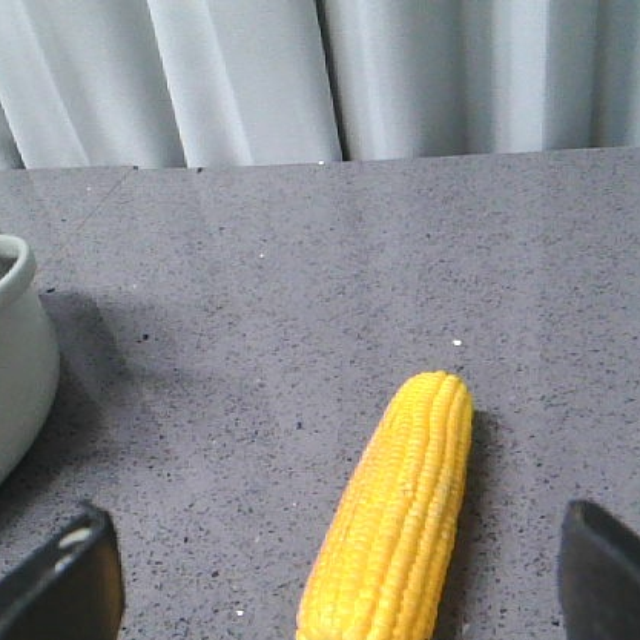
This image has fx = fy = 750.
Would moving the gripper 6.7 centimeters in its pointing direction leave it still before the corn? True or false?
true

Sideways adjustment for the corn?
Close to 2.4 centimeters right.

